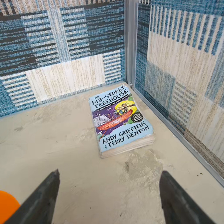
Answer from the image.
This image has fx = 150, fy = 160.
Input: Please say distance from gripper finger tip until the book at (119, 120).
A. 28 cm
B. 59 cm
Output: A
